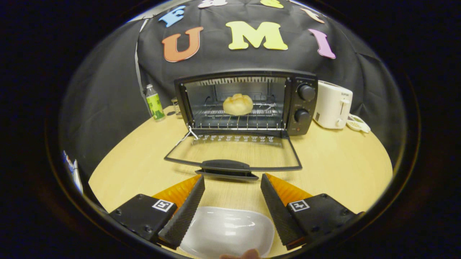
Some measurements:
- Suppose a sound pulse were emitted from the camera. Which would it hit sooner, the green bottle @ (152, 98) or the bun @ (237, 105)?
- the bun
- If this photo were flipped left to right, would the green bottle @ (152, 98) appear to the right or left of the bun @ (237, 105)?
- right
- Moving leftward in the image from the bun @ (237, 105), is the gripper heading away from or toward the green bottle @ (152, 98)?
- toward
